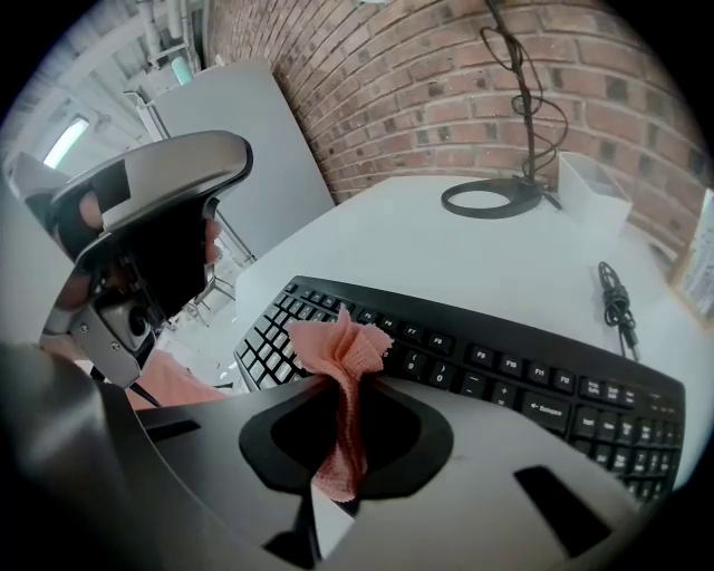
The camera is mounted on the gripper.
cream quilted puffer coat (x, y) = no cream quilted puffer coat in view
the cloth depth = 9.7cm
